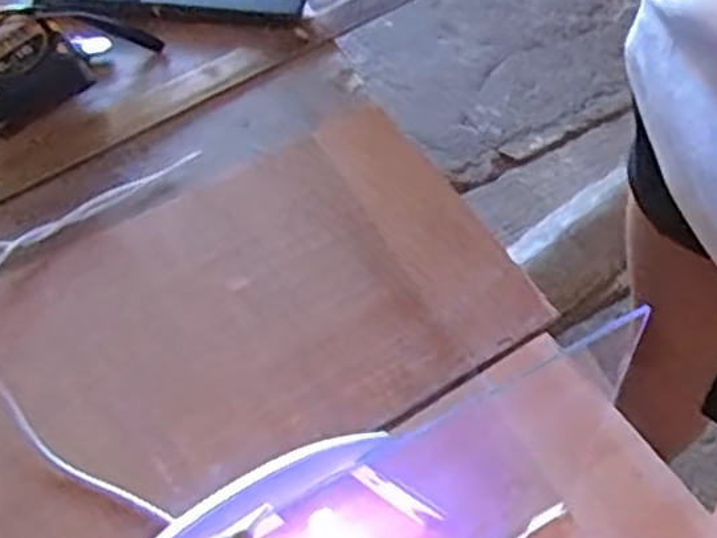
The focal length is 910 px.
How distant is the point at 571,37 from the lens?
165.9 cm

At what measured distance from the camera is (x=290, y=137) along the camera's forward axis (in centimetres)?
56.1

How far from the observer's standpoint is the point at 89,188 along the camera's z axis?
1.783 ft

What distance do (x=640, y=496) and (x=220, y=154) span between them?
1.006 feet

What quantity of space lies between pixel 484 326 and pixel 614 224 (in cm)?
96.5

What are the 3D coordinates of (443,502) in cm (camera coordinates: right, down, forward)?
(4.2, 10.7, 42.5)

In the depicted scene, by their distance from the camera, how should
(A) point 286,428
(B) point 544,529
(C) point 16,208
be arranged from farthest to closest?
(C) point 16,208
(A) point 286,428
(B) point 544,529

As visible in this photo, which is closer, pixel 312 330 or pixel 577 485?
pixel 577 485

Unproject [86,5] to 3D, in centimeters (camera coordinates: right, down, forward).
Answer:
(-17.3, -17.2, 60.2)

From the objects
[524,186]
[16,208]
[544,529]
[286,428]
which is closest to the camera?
[544,529]

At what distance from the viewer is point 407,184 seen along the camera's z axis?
54.1cm

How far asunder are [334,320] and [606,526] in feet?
0.56

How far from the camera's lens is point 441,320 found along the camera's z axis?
48.3cm

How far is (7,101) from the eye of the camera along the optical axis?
55.1 cm

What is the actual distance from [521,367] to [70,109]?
318mm

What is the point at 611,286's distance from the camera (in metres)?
1.34

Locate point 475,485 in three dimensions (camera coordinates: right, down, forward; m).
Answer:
(0.057, 0.101, 0.429)

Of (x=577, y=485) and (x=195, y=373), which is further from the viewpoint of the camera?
(x=195, y=373)

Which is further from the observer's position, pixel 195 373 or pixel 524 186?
pixel 524 186

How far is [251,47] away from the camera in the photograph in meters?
0.60

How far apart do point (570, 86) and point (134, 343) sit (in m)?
1.27

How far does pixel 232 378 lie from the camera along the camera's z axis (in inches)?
18.65
